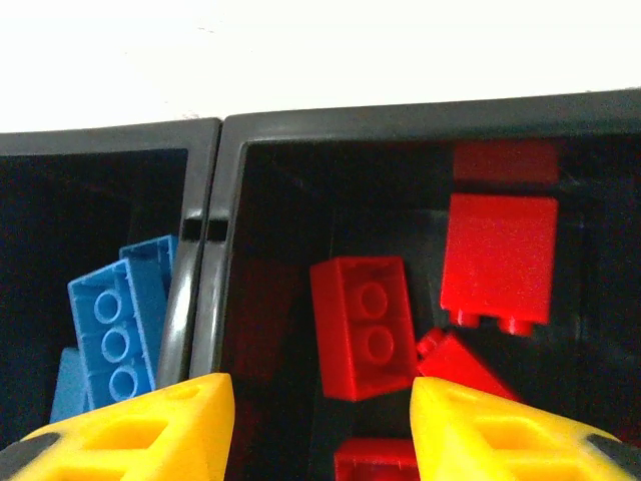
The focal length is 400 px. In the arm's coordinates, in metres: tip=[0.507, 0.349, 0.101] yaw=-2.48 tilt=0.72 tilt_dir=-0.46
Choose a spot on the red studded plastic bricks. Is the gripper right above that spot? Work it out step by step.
Red studded plastic bricks: at (362, 326)
Spot straight below the gripper: (372, 373)
Gap right in the picture ≈ -0.004 m
Gap up in the picture ≈ 0.016 m
Picture right, in the arm's axes = (cos(yaw), sin(yaw)) = (cos(-2.48), sin(-2.48)) = (-0.789, -0.614)
Picture up, in the arm's axes = (-sin(yaw), cos(yaw)) = (0.614, -0.789)
Move = gap right * picture right + gap up * picture up = -0.004 * (-0.789, -0.614) + 0.016 * (0.614, -0.789) = (0.013, -0.010) m
Goal = tip + move = (0.507, 0.349) + (0.013, -0.010) = (0.520, 0.339) m
Length of the move = sqrt(0.013^2 + (-0.010)^2) = 0.016 m
Lined up (within 0.02 m)? 0.016 < 0.02, so yes
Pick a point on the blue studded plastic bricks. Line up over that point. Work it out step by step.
Blue studded plastic bricks: at (115, 341)
Spot straight below the gripper: (372, 373)
Gap right in the picture ≈ -0.104 m
Gap up in the picture ≈ 0.010 m
Picture right, in the arm's axes = (cos(yaw), sin(yaw)) = (cos(-2.48), sin(-2.48)) = (-0.789, -0.614)
Picture up, in the arm's axes = (-sin(yaw), cos(yaw)) = (0.614, -0.789)
Move = gap right * picture right + gap up * picture up = -0.104 * (-0.789, -0.614) + 0.010 * (0.614, -0.789) = (0.088, 0.056) m
Goal = tip + move = (0.507, 0.349) + (0.088, 0.056) = (0.595, 0.405) m
Length of the move = sqrt(0.088^2 + 0.056^2) = 0.104 m
Lined up to begin with (within 0.02 m)? 0.104 >= 0.02, so no
